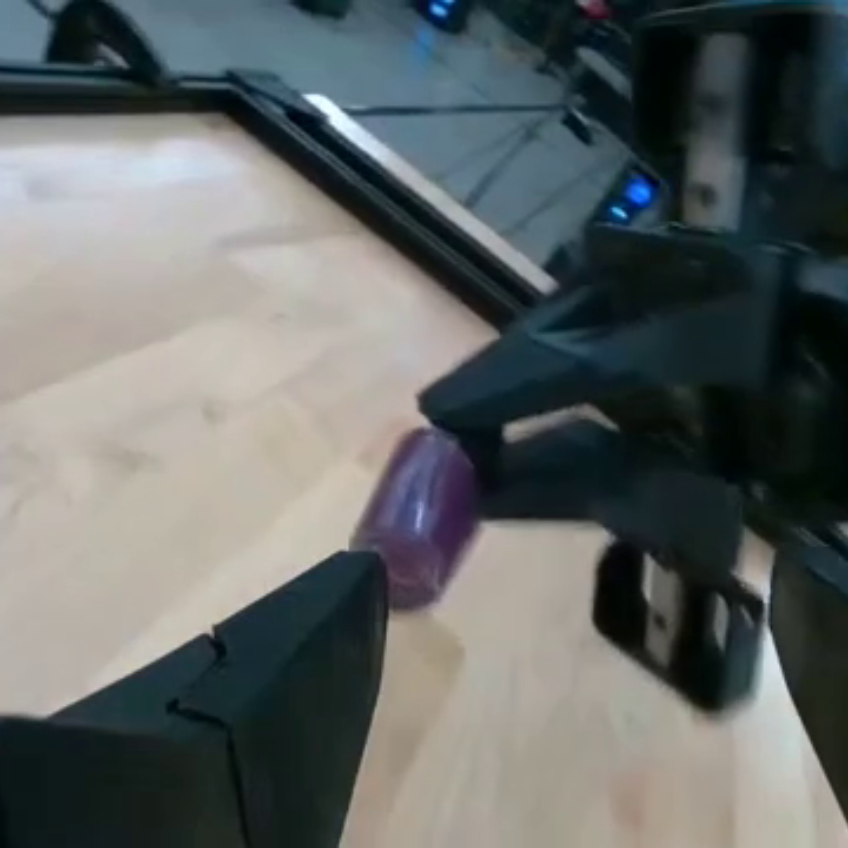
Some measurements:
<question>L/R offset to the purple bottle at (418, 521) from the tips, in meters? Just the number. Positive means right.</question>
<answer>-0.025</answer>
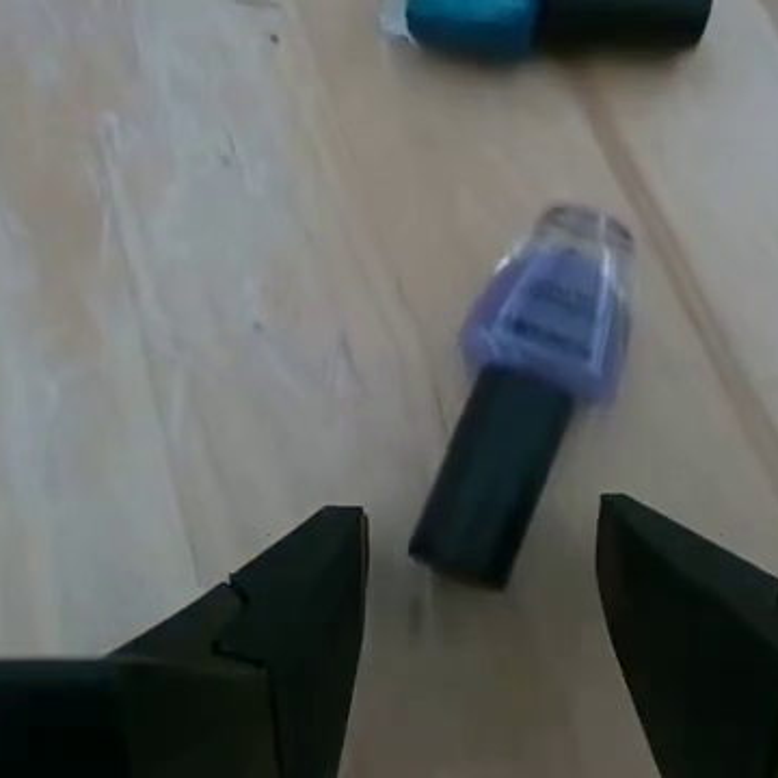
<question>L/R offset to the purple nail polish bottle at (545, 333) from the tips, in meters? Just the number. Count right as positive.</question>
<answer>0.010</answer>
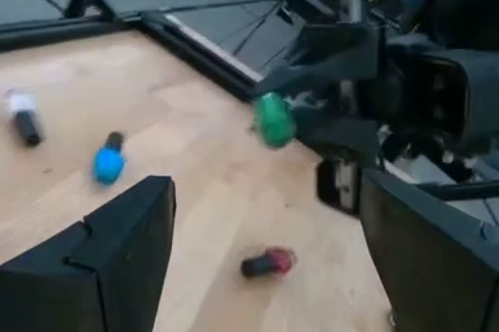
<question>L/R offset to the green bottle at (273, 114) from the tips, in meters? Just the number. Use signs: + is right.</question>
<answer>0.012</answer>
